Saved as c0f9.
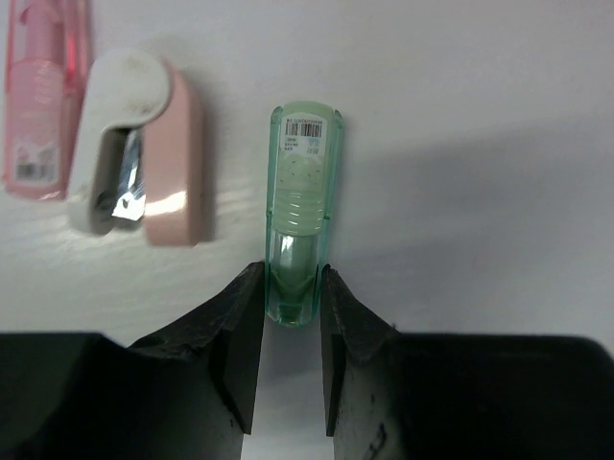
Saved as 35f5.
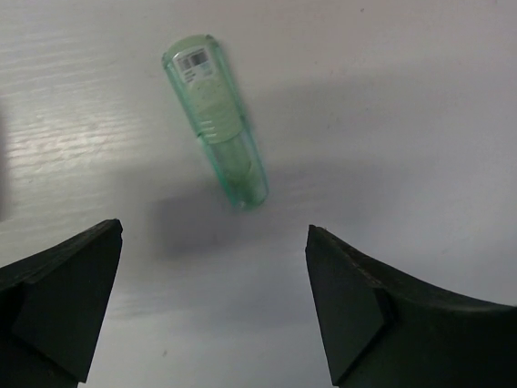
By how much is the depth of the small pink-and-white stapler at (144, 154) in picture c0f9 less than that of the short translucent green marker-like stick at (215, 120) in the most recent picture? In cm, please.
4.8 centimetres
